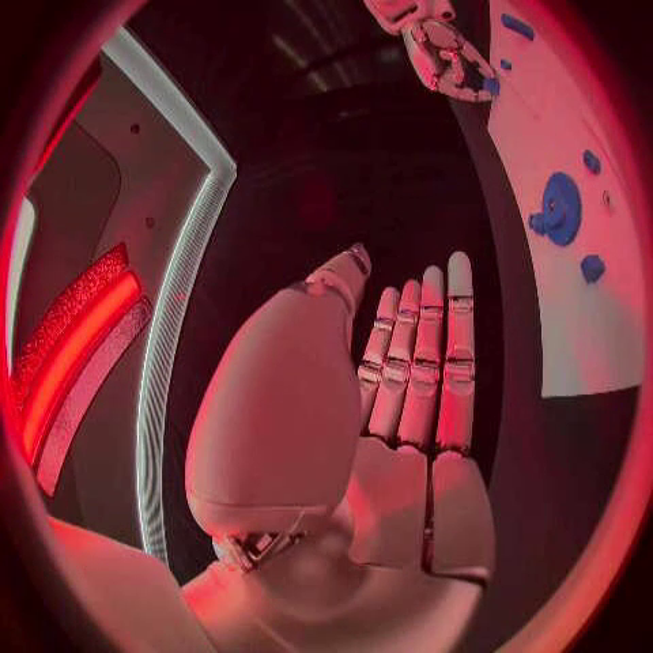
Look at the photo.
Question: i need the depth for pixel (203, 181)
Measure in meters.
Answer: 1.30

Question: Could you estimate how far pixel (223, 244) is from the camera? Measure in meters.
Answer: 1.21

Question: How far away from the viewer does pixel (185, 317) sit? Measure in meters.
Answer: 1.19

